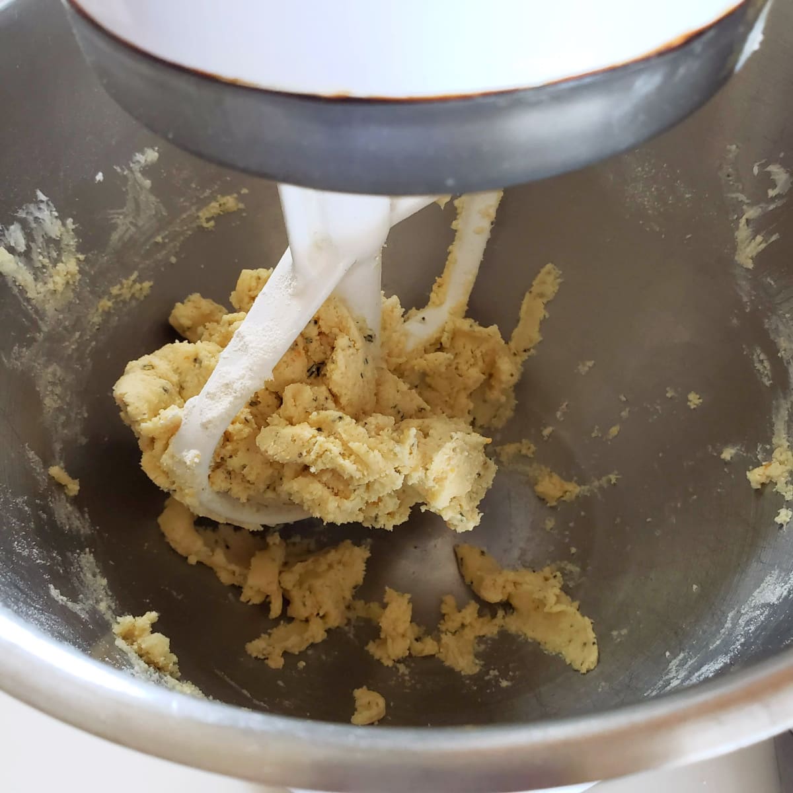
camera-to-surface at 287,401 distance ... 36.6 cm
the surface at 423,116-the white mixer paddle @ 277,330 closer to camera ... the surface at 423,116
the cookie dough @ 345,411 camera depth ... 37.1 cm
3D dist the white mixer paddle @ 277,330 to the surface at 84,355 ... 8.9 cm
